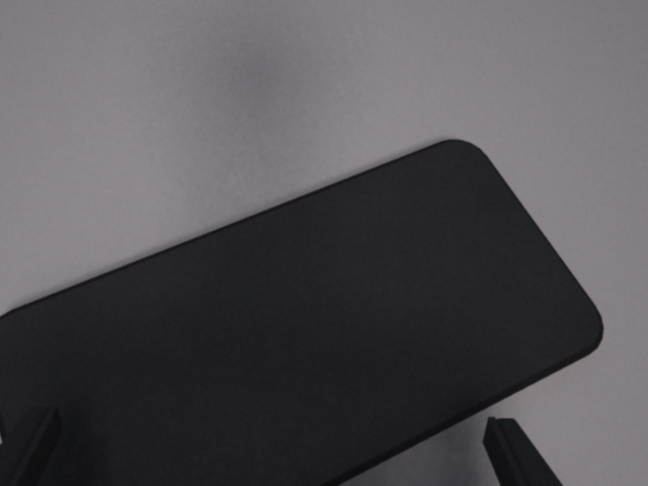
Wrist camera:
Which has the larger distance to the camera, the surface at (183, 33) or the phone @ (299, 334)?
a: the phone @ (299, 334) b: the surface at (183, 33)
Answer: b
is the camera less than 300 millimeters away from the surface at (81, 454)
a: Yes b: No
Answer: a
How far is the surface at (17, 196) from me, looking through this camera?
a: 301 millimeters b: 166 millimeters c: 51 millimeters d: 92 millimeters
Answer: b
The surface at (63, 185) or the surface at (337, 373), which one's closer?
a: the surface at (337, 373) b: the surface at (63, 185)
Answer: a
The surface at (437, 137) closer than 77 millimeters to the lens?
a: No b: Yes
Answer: a
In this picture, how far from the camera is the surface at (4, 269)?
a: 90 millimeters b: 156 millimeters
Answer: b
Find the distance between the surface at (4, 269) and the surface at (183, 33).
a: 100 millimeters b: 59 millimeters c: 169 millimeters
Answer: a
